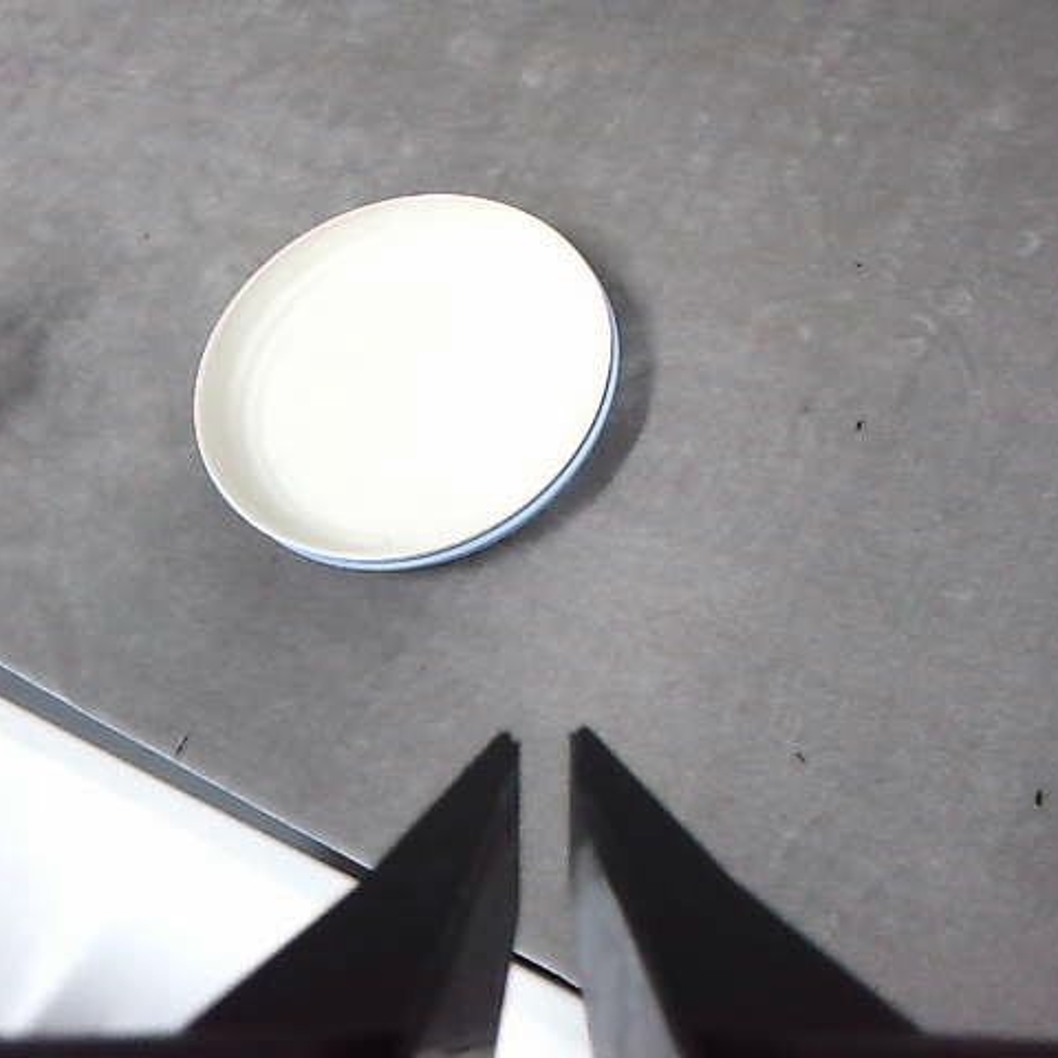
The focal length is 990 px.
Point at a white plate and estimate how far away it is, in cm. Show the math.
Pixel: (406, 384)
Edge pixels: (261, 528), (557, 231)
Span in the image = sqrt((557 - 261)^2 + (528 - 231)^2) = 419 px
True span: about 19.7 cm
Depth = focal length * true span / span in the image = 990 * 19.7 / 419 = 46.5 cm
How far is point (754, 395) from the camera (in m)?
0.448
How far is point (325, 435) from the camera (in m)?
0.484
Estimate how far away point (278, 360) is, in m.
0.506
